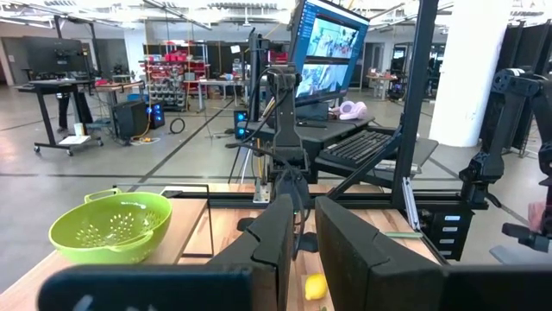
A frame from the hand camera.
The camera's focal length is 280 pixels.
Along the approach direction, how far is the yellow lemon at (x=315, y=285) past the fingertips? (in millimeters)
257 millimeters or so.
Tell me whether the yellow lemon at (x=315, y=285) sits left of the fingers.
Nope.
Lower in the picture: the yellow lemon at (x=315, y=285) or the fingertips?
The yellow lemon at (x=315, y=285) is lower in the picture.
